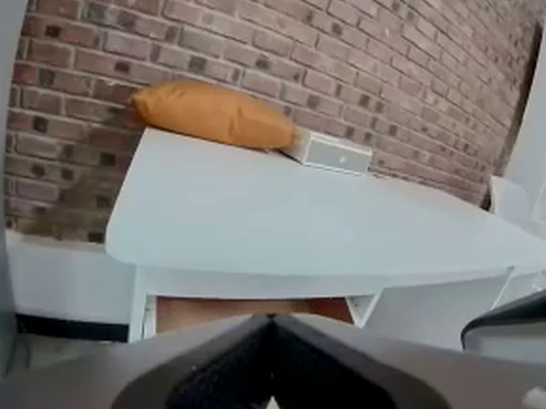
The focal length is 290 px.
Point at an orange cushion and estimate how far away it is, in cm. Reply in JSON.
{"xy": [196, 108], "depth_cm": 57.8}
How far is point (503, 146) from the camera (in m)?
1.460
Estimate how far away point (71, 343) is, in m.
0.733
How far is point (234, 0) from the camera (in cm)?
67.9
